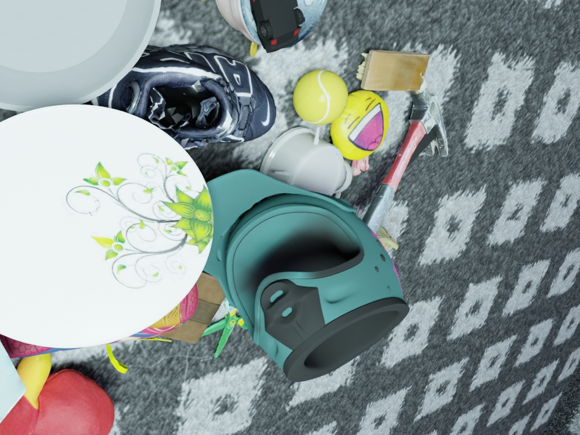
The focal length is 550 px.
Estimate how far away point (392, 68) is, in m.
0.722
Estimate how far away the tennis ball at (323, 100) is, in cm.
66.6
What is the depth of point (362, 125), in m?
0.724
